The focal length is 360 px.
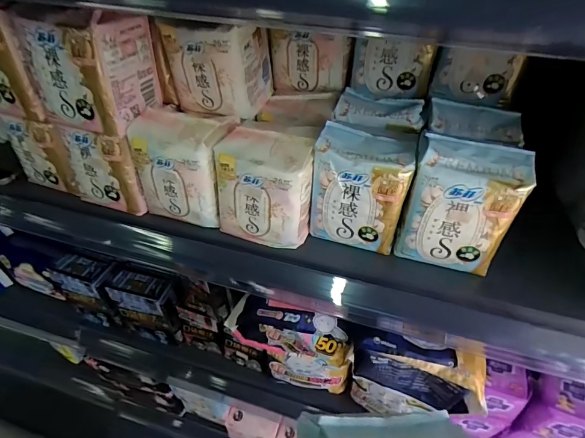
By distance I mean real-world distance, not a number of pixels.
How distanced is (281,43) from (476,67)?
0.750ft

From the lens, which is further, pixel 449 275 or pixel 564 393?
pixel 564 393

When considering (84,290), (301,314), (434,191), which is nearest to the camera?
(434,191)

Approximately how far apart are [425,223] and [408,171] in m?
0.06

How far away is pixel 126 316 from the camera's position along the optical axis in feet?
2.09

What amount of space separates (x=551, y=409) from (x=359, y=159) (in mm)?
399

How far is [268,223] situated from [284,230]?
0.77 inches

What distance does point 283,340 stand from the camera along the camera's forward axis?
0.47 metres

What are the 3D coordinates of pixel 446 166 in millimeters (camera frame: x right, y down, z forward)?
(139, -48, 326)

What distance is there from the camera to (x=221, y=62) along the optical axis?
381mm

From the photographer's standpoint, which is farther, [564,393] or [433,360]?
[564,393]

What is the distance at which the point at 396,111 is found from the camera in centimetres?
40.2

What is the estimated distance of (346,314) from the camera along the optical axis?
445 millimetres

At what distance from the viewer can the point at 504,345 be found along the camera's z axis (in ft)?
1.90

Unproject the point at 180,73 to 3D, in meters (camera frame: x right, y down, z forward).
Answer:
(-0.126, -0.165, 0.408)

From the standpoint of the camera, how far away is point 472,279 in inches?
15.27

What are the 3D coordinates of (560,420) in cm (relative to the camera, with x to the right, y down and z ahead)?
(32.6, 24.6, 44.0)

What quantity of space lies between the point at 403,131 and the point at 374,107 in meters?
0.04

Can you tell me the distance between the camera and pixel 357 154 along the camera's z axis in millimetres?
346

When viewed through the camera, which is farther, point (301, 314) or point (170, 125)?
point (301, 314)

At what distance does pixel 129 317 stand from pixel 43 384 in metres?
1.64

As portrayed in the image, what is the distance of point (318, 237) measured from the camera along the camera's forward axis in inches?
16.56

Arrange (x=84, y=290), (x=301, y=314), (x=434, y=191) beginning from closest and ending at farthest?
(x=434, y=191), (x=301, y=314), (x=84, y=290)
